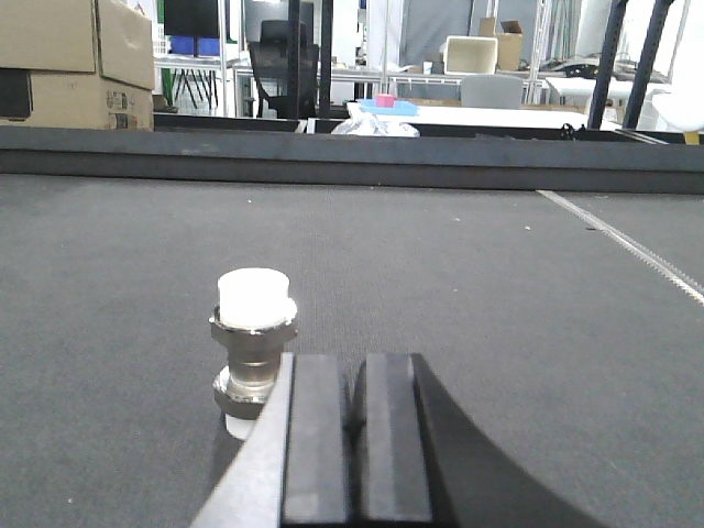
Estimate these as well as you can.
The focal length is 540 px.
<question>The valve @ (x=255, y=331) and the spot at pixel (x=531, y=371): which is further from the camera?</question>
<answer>The spot at pixel (x=531, y=371) is further away.</answer>
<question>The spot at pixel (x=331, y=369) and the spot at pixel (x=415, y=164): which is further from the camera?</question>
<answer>The spot at pixel (x=415, y=164) is further away.</answer>
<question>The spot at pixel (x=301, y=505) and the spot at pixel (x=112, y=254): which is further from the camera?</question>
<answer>The spot at pixel (x=112, y=254) is further away.</answer>
